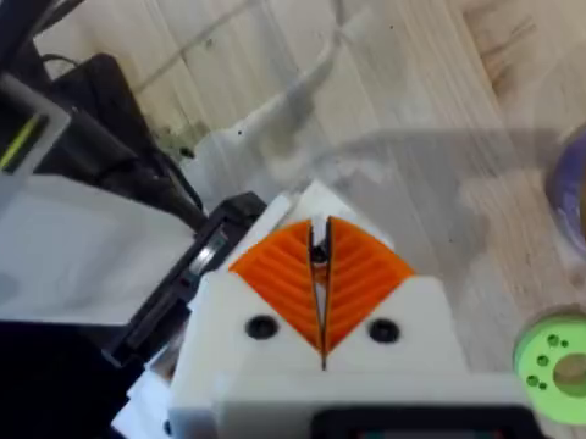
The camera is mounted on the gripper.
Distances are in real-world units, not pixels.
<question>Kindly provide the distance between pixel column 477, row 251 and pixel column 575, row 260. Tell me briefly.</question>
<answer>7.6 cm or so.</answer>
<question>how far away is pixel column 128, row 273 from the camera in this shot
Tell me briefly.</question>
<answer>Roughly 19.8 cm from the viewpoint.</answer>
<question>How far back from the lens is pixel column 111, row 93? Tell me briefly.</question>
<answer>Roughly 41.1 cm.</answer>
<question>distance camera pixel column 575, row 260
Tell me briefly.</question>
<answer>I'd estimate 35.4 cm.</answer>
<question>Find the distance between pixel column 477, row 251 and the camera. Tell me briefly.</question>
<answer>Pixel column 477, row 251 sits about 36.9 cm away.</answer>
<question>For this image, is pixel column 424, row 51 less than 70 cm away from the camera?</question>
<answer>yes</answer>
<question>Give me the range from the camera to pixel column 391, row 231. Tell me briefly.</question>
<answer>Somewhere near 38.2 cm.</answer>
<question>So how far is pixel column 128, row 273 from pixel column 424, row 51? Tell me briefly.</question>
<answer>Around 28.4 cm, point to point.</answer>
